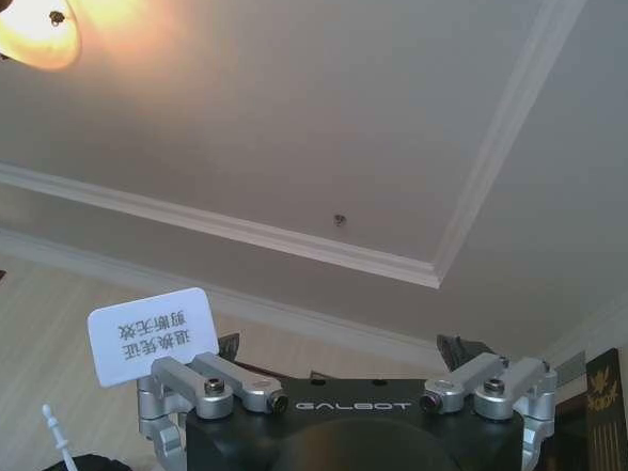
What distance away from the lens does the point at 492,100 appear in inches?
69.03

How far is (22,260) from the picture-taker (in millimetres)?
4164

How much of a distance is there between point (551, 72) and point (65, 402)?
156.22 inches

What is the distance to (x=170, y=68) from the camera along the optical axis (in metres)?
2.11

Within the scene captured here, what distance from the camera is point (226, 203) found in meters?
2.94

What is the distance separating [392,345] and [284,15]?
2.77 meters

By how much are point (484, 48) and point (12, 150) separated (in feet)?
10.95

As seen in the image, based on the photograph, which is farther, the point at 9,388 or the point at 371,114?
the point at 9,388

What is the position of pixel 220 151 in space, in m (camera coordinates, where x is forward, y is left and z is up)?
(2.511, 0.556, 0.502)

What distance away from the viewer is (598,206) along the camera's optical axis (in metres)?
1.90

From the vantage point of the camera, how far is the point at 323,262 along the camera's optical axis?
298.4 centimetres

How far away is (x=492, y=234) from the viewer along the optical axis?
2255mm

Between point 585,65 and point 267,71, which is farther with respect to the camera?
point 267,71

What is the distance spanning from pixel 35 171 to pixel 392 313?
10.061ft

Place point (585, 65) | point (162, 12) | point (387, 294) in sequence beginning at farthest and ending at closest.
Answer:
point (387, 294) → point (162, 12) → point (585, 65)

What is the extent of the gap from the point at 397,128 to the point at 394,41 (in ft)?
1.43

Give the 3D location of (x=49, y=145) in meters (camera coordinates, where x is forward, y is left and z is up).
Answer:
(2.980, 1.875, 0.636)

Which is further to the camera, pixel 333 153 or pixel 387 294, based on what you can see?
pixel 387 294

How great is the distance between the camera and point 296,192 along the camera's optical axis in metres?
2.63

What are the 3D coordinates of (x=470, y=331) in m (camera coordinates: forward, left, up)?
(3.214, -1.218, -0.750)

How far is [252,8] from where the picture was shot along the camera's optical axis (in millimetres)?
1734

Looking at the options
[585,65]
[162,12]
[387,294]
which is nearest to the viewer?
[585,65]

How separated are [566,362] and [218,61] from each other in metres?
2.94
